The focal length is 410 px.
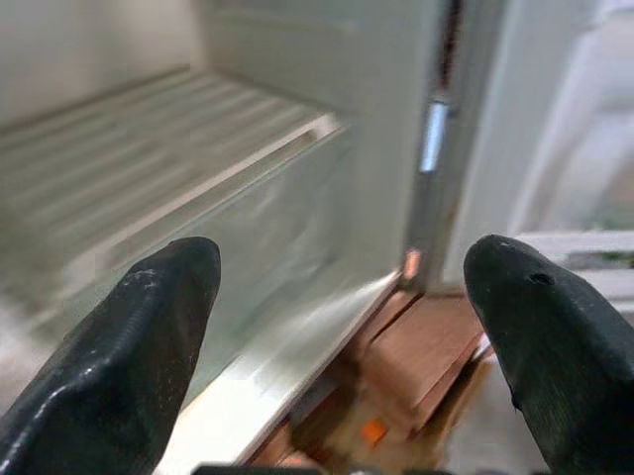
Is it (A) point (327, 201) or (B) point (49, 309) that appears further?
(A) point (327, 201)

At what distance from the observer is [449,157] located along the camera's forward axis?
45.4 centimetres

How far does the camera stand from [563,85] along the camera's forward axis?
350 millimetres

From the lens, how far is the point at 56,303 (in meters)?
0.271

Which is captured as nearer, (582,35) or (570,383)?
(570,383)

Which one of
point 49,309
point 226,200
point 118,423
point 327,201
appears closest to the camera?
point 118,423

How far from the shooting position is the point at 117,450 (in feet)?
0.199

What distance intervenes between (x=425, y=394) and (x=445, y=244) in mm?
206

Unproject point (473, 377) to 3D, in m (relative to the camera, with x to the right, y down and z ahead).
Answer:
(0.261, 0.237, 0.683)

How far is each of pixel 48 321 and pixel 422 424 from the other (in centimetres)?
49.9

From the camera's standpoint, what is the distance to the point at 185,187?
0.334 m

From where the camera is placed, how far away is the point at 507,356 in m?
0.083

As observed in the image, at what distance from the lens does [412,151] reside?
471mm

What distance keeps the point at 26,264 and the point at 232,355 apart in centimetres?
25.7

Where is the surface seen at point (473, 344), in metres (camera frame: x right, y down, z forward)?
(0.239, 0.167, 0.627)

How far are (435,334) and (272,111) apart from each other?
1.252 feet

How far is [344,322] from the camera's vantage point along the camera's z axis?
21.08 inches

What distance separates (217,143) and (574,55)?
31.6 cm

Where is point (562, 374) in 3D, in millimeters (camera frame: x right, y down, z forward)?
(41, 23, 67)

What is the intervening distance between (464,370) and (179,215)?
56.1cm

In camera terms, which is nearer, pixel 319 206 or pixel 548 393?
pixel 548 393

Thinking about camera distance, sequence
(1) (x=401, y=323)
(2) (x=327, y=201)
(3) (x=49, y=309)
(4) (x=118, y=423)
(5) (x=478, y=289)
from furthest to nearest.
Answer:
(1) (x=401, y=323)
(2) (x=327, y=201)
(3) (x=49, y=309)
(5) (x=478, y=289)
(4) (x=118, y=423)

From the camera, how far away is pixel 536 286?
7.5 centimetres
